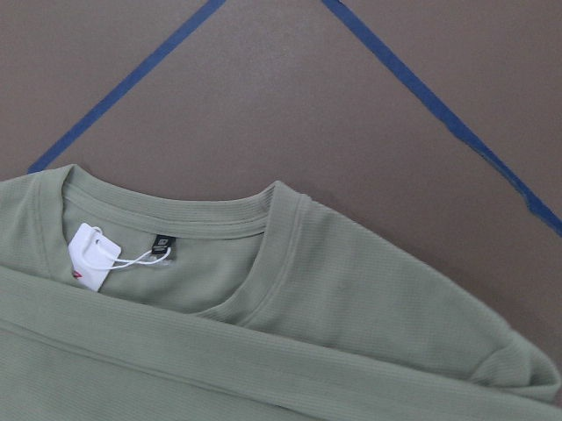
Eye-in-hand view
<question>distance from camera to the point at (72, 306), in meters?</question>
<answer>0.296</answer>
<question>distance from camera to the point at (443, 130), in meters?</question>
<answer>0.266</answer>
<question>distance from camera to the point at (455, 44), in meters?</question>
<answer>0.271</answer>
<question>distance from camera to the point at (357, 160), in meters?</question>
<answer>0.273</answer>
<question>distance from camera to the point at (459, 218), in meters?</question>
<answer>0.258</answer>
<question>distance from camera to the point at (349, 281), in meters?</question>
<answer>0.265</answer>
